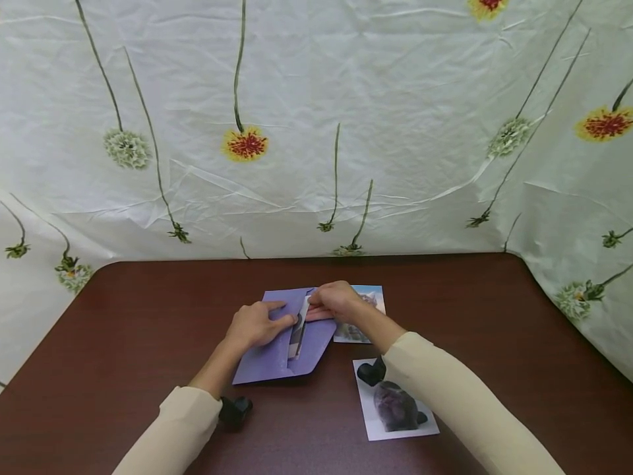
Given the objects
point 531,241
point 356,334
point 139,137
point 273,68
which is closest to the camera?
point 273,68

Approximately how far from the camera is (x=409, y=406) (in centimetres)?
48.3

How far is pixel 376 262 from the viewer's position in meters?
0.804

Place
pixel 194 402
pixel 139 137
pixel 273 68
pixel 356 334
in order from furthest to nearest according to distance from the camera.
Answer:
1. pixel 356 334
2. pixel 139 137
3. pixel 273 68
4. pixel 194 402

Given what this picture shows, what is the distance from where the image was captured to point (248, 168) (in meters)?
0.546

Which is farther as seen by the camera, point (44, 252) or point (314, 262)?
point (314, 262)

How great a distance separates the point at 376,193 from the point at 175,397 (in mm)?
455

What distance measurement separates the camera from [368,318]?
18.63 inches

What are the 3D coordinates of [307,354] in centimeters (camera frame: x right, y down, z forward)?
(-1.4, 20.7, 50.8)

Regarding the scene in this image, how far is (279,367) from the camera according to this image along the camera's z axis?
49.3cm

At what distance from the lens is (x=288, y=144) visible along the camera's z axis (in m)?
0.511

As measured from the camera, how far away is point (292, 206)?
59.7cm

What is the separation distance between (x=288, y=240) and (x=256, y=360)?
0.900 ft

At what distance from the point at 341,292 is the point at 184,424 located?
0.948 ft

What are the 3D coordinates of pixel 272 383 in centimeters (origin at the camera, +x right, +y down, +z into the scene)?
(-7.2, 26.8, 52.6)

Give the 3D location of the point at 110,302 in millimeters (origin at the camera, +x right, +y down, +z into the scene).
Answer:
(-432, 152, 676)

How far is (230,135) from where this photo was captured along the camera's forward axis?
50.5 centimetres

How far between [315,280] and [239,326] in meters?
0.317

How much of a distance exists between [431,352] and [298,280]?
1.392 feet

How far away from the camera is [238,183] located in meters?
0.568

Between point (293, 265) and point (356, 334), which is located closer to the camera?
point (356, 334)

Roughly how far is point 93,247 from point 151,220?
166mm
